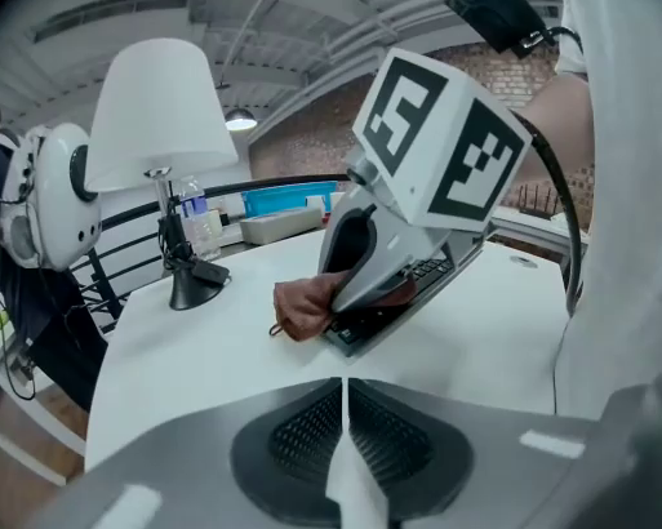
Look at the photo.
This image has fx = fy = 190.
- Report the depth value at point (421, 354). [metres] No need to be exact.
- That's 0.16 metres.
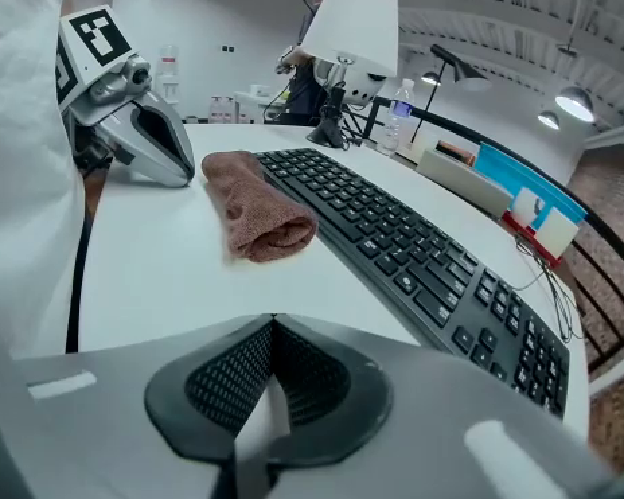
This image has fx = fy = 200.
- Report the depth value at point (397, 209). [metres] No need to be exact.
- That's 0.23 metres.
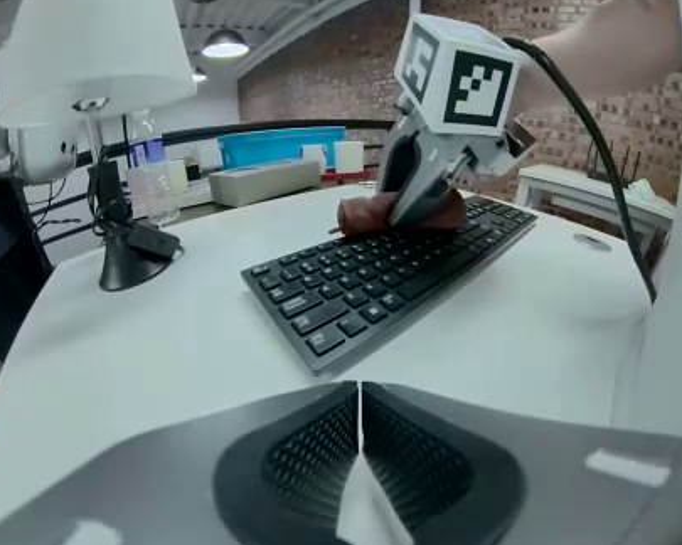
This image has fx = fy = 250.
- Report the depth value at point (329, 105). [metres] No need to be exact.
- That's 2.98 metres.
